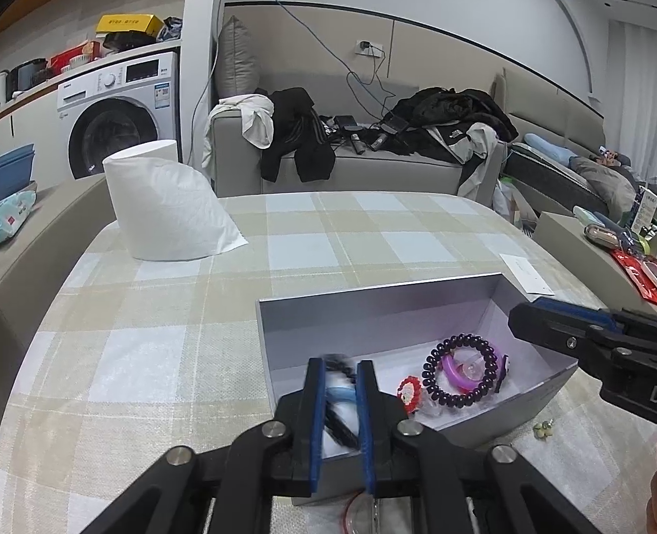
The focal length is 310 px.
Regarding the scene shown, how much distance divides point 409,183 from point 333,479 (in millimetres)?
1268

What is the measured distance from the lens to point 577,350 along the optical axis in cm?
9.7

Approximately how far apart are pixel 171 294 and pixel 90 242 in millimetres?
280

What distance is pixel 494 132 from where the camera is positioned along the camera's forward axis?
3.999 feet

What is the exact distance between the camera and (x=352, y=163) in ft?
3.78

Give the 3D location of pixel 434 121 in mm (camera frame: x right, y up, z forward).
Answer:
(500, 712, 1296)

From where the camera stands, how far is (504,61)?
1.62 m

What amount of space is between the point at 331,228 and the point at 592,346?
1.077 ft

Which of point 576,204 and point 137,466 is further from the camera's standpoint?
point 576,204

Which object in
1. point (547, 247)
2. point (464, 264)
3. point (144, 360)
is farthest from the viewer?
point (547, 247)

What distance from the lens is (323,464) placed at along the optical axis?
0.309 ft

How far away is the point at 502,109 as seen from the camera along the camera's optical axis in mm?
1730

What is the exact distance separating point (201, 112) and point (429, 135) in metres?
1.03

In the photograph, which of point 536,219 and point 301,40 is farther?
point 536,219

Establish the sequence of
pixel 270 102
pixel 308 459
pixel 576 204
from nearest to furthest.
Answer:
pixel 308 459
pixel 270 102
pixel 576 204

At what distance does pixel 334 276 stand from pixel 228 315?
0.360 feet

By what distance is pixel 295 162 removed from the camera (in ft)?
3.65

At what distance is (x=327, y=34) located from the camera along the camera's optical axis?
1.42 m

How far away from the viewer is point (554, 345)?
0.11 m

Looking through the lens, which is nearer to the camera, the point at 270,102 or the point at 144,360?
the point at 144,360

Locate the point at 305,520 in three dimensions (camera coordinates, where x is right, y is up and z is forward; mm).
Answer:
(-13, -128, 116)

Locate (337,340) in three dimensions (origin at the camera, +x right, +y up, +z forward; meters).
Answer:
(0.006, -0.048, 0.197)

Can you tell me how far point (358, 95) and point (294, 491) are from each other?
1.73 m
